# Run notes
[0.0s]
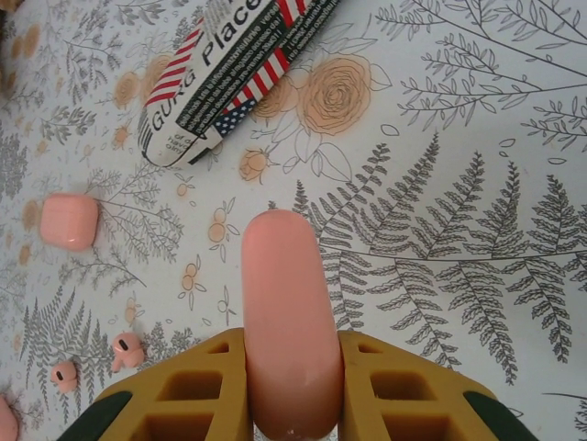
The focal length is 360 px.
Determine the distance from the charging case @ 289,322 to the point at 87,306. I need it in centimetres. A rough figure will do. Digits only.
26
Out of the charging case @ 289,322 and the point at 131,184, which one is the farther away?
point at 131,184
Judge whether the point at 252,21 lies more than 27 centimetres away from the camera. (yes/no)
No.
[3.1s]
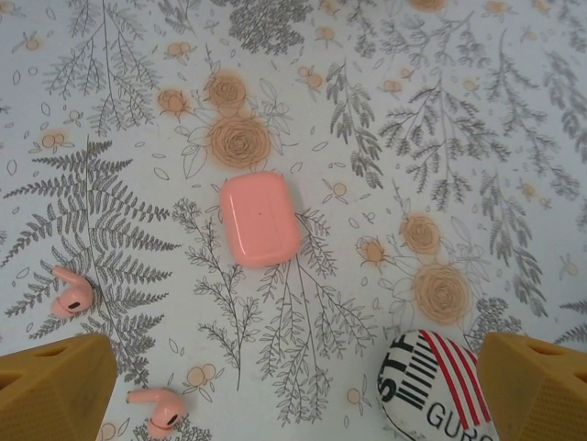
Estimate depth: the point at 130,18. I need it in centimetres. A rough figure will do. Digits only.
27
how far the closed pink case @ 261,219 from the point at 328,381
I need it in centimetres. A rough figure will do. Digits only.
11
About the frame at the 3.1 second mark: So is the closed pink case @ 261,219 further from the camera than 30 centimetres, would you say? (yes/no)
No.
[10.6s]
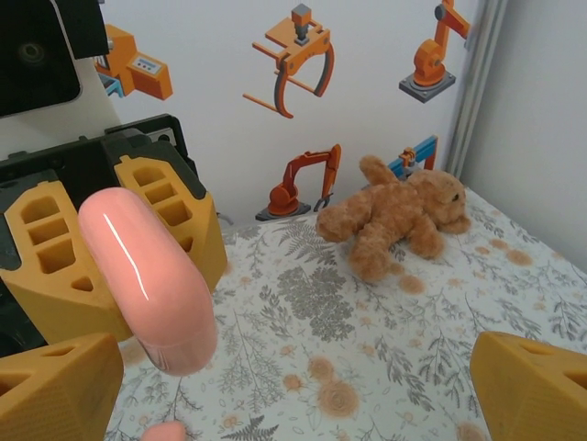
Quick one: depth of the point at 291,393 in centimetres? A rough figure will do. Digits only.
42
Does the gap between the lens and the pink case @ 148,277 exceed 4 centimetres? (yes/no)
Yes.
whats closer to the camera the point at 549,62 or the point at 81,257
point at 81,257
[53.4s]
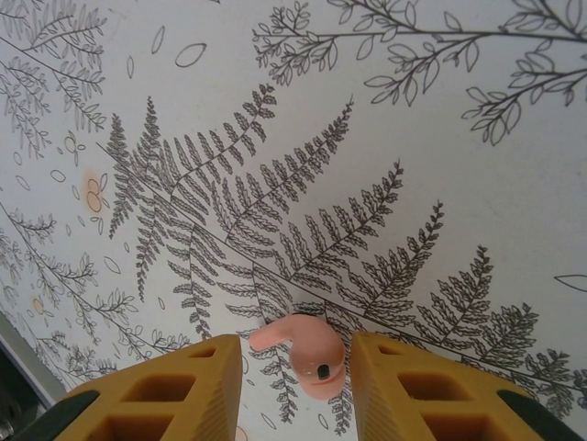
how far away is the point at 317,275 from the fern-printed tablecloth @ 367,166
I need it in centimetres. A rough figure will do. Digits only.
3
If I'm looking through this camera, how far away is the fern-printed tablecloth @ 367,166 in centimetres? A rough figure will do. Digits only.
9
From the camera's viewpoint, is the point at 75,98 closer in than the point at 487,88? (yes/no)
No.
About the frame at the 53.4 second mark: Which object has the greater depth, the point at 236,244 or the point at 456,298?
point at 236,244
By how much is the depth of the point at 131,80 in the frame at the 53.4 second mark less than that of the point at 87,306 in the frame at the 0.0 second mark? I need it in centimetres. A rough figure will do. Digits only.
16
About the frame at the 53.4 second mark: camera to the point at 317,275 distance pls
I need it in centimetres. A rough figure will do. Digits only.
10
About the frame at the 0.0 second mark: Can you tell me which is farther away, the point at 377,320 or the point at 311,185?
point at 311,185
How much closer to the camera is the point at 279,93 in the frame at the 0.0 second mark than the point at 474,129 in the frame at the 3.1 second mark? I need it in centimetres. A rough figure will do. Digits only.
9
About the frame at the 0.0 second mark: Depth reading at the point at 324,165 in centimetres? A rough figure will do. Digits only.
18
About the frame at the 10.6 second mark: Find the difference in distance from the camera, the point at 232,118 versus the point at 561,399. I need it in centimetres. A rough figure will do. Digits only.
59
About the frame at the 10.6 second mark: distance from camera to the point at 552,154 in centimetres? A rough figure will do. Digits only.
64
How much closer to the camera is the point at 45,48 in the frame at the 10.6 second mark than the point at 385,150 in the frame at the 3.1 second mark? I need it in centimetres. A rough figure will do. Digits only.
14
